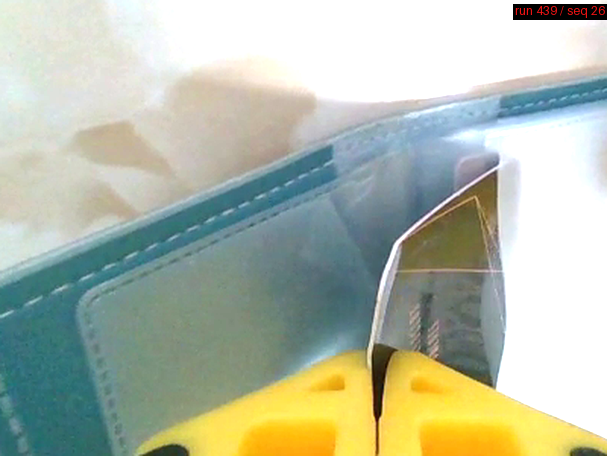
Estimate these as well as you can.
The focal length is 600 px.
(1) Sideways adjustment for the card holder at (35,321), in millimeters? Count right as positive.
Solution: -56
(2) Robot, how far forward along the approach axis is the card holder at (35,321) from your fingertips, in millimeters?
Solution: 7
